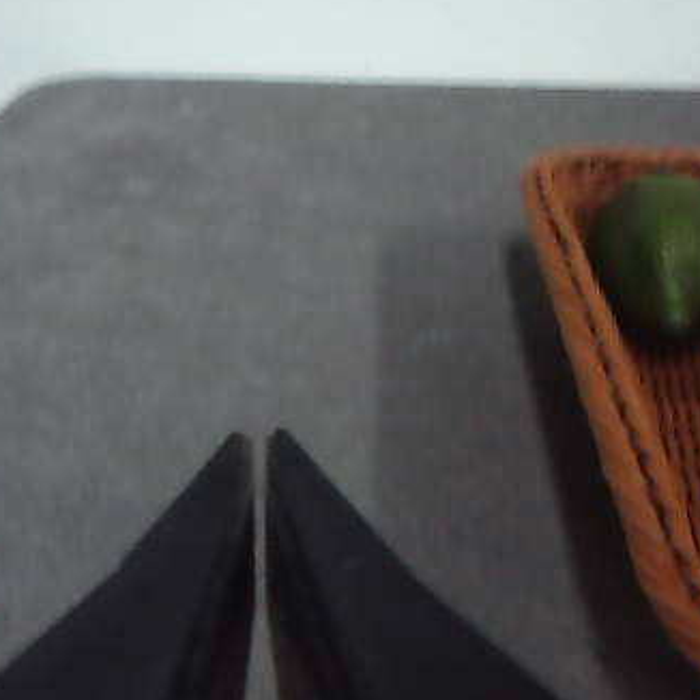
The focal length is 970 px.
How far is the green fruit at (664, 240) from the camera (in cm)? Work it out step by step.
Real size ~ 7.2 cm
Opposite edges: (643, 177), (698, 342)
Size in the image = sqrt((698 - 643)**2 + (342 - 177)**2) = 174 px
Distance from the camera = focal length * real size / size in the image = 970 * 7.2 / 174 = 40.1 cm
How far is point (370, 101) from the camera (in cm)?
69.3
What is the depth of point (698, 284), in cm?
36.3
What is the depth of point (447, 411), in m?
0.37
